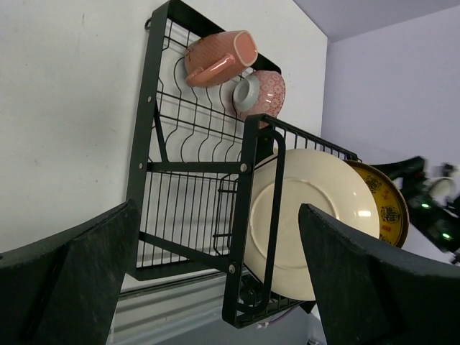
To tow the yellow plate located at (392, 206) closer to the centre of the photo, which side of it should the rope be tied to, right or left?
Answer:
left
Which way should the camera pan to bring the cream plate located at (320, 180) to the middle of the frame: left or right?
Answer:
right
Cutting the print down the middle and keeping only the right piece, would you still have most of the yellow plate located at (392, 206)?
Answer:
yes
